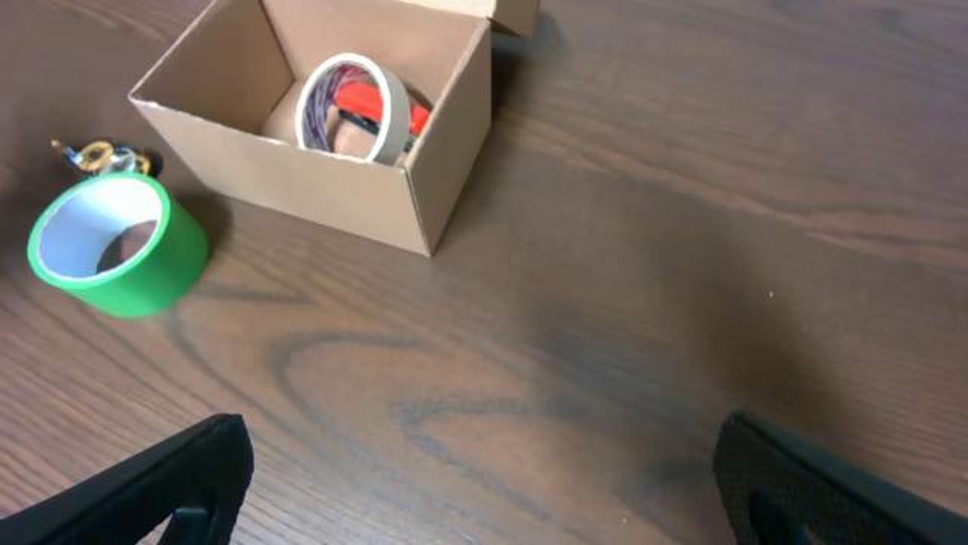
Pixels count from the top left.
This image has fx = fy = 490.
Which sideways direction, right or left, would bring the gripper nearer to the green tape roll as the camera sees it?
left
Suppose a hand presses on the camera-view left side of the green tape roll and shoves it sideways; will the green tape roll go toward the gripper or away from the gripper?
toward the gripper
